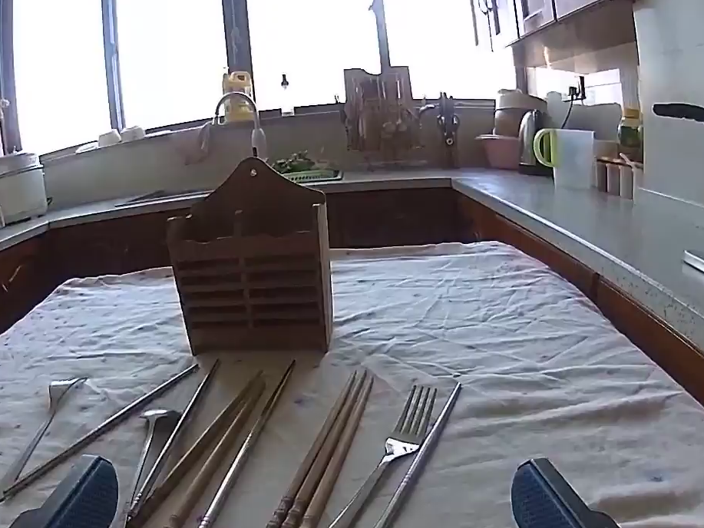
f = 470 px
true width of the slatted wooden holder: 152 millimeters
the fork vs the slatted wooden holder farther: the slatted wooden holder
camera depth of the rice cooker @ 14,178: 1661 millimeters
the slatted wooden holder @ 249,251 to the rice cooker @ 14,178 dist: 1813 millimeters
